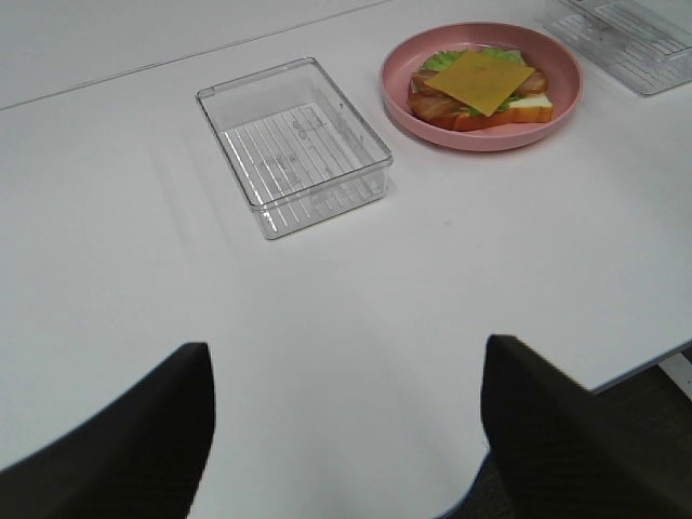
For this image, determine the depth of the surface at (584,257). Measure in cm. Answer: 44.2 centimeters.
Depth-wise, which is further back, the surface at (295,260) or the surface at (631,443)? Answer: The surface at (295,260).
From this vantage point, how far off is the surface at (624,468), in cm? Answer: 6.9 centimeters.
What's nearer the camera in this picture, the surface at (495,97) or the surface at (504,300)? Answer: The surface at (504,300).
Estimate, in the real 3D scene, the distance from the surface at (295,260) to the surface at (586,223). Measure in cm. Answer: 25.4 centimeters.
distance from camera to the surface at (586,223), in cm? Answer: 46.6 centimeters.
